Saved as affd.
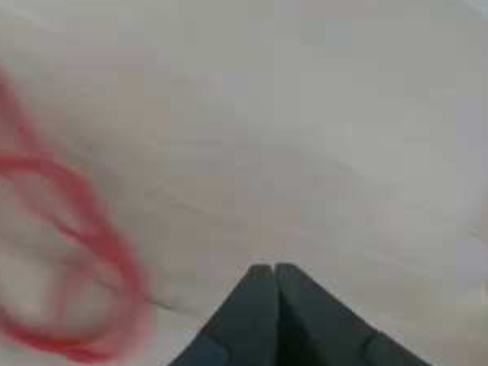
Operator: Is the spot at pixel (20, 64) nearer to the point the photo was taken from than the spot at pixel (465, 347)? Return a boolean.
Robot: True
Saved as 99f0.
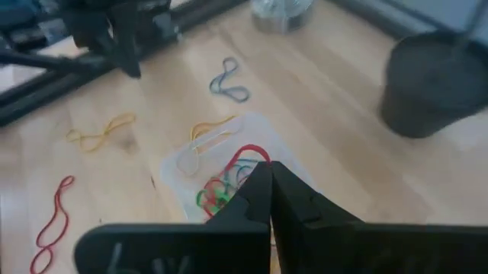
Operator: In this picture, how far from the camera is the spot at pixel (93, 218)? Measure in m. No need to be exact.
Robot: 0.35
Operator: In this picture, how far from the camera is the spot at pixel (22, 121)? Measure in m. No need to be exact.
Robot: 0.48
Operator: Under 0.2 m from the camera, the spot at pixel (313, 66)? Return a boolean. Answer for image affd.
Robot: True
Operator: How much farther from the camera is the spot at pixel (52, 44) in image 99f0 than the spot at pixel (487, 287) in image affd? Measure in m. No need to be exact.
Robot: 0.14
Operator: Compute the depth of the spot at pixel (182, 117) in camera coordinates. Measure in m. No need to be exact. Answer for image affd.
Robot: 0.12
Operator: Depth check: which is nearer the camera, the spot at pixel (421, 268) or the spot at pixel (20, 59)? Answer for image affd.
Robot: spot at pixel (20, 59)
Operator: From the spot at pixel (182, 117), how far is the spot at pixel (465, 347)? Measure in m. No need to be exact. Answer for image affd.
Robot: 0.10
